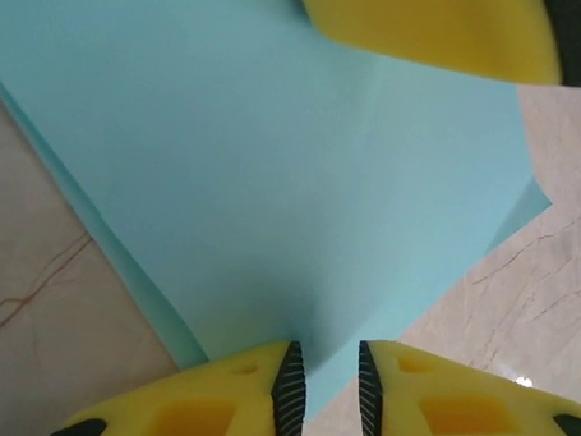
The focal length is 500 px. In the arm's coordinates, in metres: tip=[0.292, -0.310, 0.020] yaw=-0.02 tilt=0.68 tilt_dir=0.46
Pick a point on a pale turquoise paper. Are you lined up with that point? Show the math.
Pale turquoise paper: pixel (301, 187)
Going straight down, the gripper lands at: (313, 355)
Offset right in the image ≈ -0.003 m
Offset up in the image ≈ 0.033 m
Image right, in the arm's axes = (cos(yaw), sin(yaw)) = (cos(-0.02), sin(-0.02)) = (1.000, -0.020)
Image up, in the arm's axes = (-sin(yaw), cos(yaw)) = (0.020, 1.000)
Move = offset right · image right + offset up · image up = -0.003 · (1.000, -0.020) + 0.033 · (0.020, 1.000) = (-0.002, 0.033) m
Target = tip + move = (0.292, -0.310) + (-0.002, 0.033) = (0.290, -0.277) m
Length of the move = √((-0.002)² + 0.033²) = 0.033 m
Lined up (within 0.02 m)? 0.033 ≥ 0.02, so no
